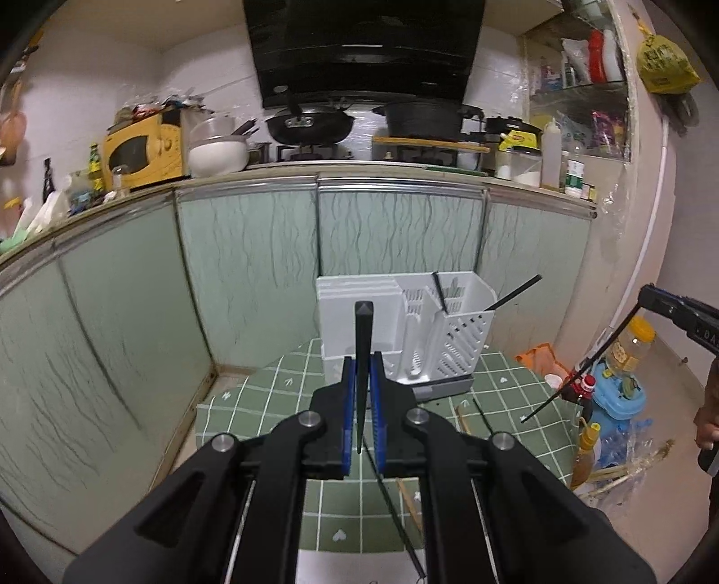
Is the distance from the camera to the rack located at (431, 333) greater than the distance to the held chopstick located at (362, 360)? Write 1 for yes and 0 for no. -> 1
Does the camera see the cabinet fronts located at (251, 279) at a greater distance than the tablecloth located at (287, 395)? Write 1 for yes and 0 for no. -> 1
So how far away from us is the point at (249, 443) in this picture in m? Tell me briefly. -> I'd estimate 0.070 metres.
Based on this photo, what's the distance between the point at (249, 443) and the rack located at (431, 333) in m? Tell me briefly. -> That's roughly 0.312 metres.
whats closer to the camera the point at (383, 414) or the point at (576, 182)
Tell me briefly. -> The point at (383, 414) is nearer the lens.
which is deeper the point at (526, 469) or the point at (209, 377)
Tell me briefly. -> The more distant is the point at (209, 377).
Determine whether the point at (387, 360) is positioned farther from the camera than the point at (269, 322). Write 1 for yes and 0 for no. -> 0
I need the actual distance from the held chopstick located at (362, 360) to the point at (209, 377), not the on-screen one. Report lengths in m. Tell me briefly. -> roughly 1.042 metres
